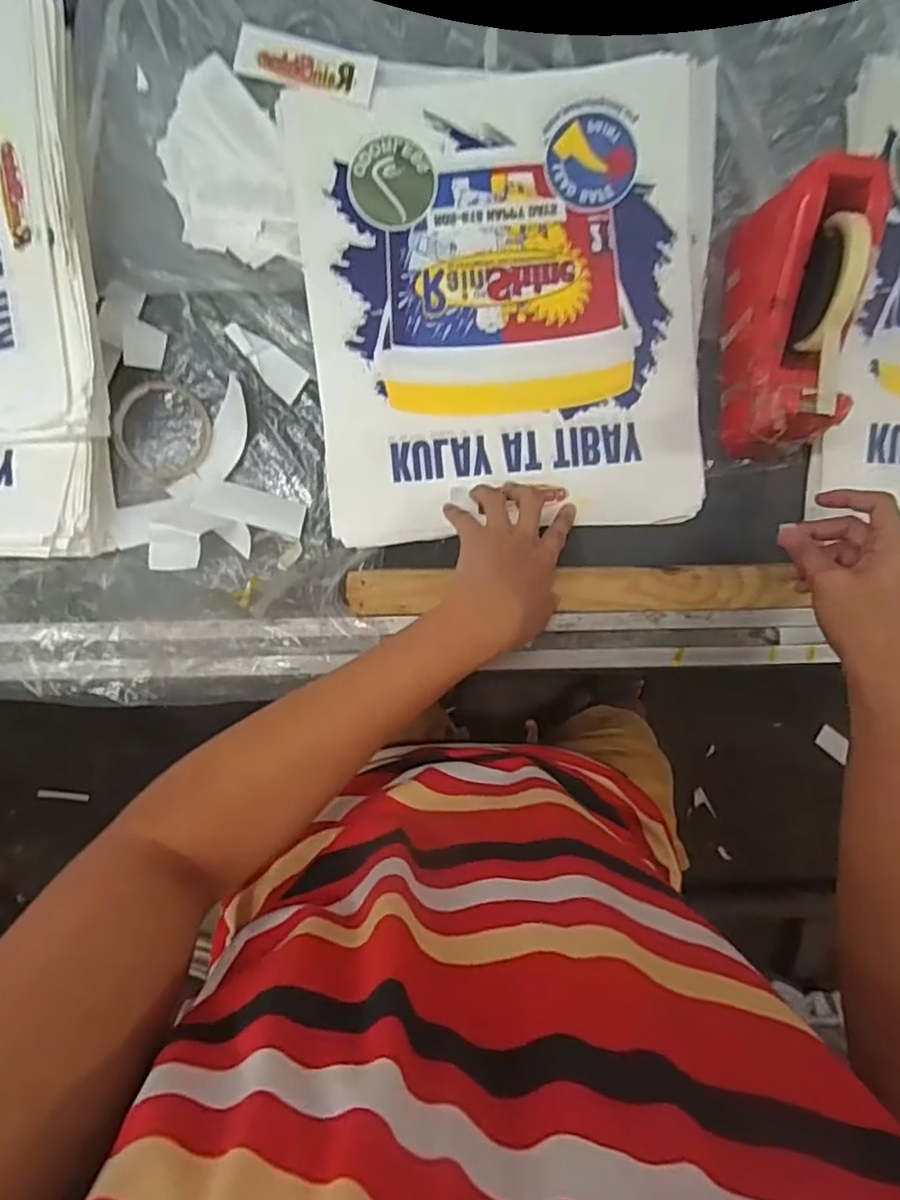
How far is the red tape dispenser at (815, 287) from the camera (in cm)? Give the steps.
Endpoints: (825, 154), (765, 458)
Real span: about 24.5 cm
Span in pixels = sqrt((825 - 765)^2 + (458 - 154)^2) = 310 px
Focal length: about 640 px
Distance = focal length * real span / span in pixels = 640 * 24.5 / 310 = 50.6 cm
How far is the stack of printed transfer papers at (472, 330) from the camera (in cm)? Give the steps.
Endpoints: (450, 79), (447, 534)
Real span: about 39.0 cm
Span in pixels = sqrt((450 - 447)^2 + (534 - 79)^2) = 455 px
Distance = focal length * real span / span in pixels = 640 * 39.0 / 455 = 54.9 cm
